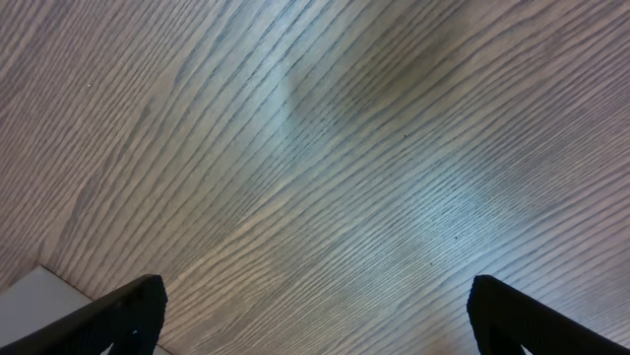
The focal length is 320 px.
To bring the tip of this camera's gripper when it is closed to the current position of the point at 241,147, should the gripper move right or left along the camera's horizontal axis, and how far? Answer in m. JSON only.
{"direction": "left", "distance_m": 0.057}

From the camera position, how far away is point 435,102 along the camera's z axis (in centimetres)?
23.3

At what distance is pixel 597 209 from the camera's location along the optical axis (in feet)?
0.838

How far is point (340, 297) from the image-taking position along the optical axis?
0.312 m

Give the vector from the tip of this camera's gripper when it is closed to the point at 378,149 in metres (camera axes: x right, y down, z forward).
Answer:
(0.052, -0.056, 0.155)

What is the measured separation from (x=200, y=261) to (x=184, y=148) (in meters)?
0.115

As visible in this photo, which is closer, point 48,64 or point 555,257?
point 48,64

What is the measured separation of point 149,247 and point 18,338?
12.8 centimetres

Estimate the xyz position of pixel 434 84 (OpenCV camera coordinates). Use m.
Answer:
(0.088, -0.066, 0.228)

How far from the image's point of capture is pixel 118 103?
252 mm

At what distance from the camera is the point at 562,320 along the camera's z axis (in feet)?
0.213

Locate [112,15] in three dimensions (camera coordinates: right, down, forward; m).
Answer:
(-0.143, -0.115, 0.226)

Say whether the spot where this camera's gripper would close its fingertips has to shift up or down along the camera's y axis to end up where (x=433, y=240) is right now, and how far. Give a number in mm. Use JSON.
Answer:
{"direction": "down", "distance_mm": 21}

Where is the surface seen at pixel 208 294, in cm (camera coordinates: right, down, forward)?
(-10.6, 12.0, 32.4)

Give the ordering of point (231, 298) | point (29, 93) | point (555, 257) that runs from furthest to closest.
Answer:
point (231, 298), point (555, 257), point (29, 93)

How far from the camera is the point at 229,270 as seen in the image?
310 mm

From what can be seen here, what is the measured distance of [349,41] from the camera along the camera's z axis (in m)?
0.221

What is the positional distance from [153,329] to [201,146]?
0.190 meters

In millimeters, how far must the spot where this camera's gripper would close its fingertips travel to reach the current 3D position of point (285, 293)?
236

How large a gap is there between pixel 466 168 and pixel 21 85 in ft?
1.179

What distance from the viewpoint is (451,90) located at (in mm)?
228

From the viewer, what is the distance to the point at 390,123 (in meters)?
0.241

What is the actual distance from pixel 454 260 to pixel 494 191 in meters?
0.072

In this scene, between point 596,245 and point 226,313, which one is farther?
point 226,313

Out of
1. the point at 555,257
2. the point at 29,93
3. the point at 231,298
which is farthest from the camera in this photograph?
the point at 231,298

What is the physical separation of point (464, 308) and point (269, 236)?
0.200m

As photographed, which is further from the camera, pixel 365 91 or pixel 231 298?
pixel 231 298
